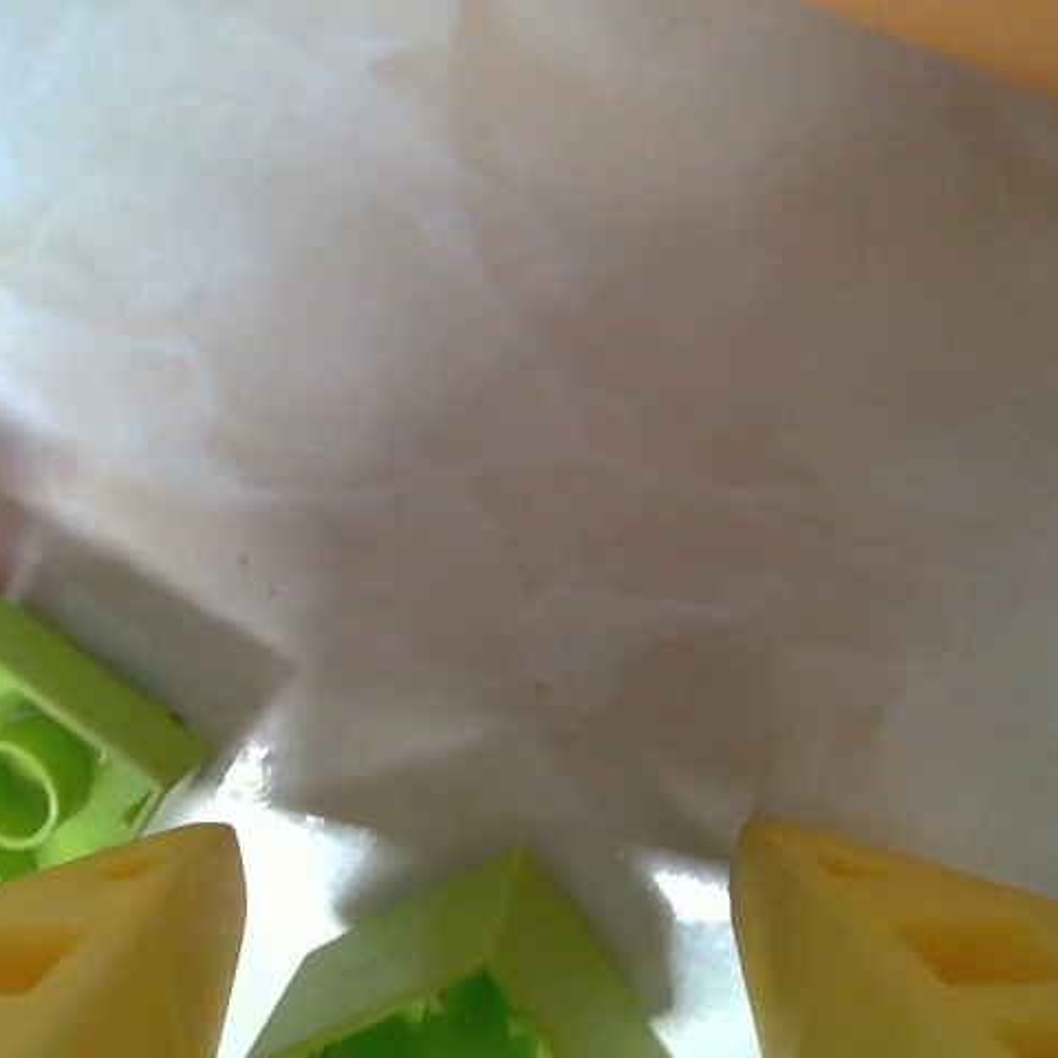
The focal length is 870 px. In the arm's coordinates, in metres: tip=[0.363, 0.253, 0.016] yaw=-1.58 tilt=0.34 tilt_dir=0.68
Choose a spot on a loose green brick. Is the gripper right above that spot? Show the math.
Loose green brick: pixel (461, 988)
Where the gripper would land: (488, 866)
Error right in the image ~ 0.000 m
Error up in the image ~ -0.005 m
Image right, in the arm's axes = (cos(yaw), sin(yaw)) = (cos(-1.58), sin(-1.58)) = (-0.009, -1.000)
Image up, in the arm's axes = (-sin(yaw), cos(yaw)) = (1.000, -0.009)
Move = error right * image right + error up * image up = 0.000 * (-0.009, -1.000) + (-0.005) * (1.000, -0.009) = (-0.005, 0.000) m
Target = tip + move = (0.363, 0.253) + (-0.005, 0.000) = (0.358, 0.253) m
Distance to move = sqrt((-0.005)**2 + 0.000**2) = 0.005 m
Lined up (within 0.02 m)? 0.005 < 0.02, so yes
